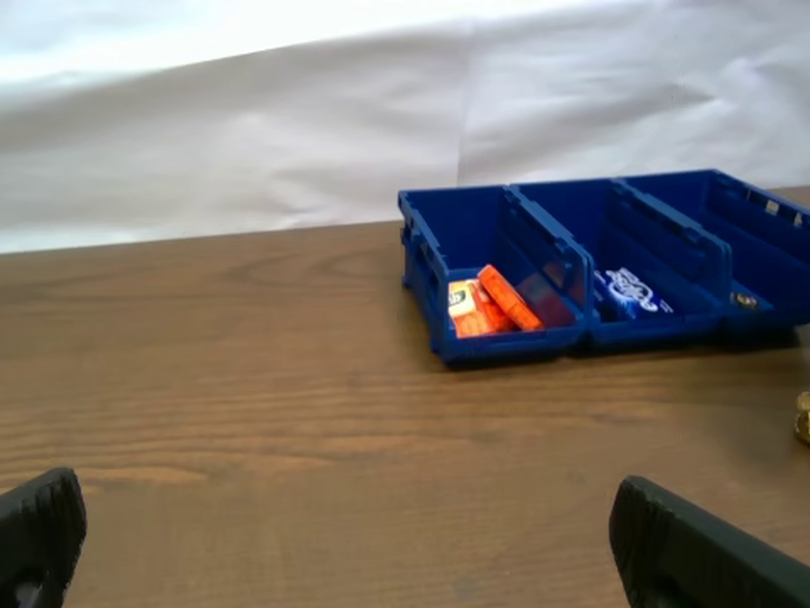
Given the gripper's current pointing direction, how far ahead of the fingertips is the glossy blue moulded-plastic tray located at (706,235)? Still 0.308 m.
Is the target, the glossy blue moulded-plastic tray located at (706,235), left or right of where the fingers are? Right for the glossy blue moulded-plastic tray located at (706,235).
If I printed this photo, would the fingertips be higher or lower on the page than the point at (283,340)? The fingertips are lower in the photo.
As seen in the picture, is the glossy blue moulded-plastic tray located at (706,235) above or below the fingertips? In the picture, the glossy blue moulded-plastic tray located at (706,235) is above the fingertips.
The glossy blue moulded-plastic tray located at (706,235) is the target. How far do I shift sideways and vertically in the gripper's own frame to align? In the gripper's frame, pointing the fingers straight at the glossy blue moulded-plastic tray located at (706,235) calls for a shift of 0.240 m right and 0.052 m down.
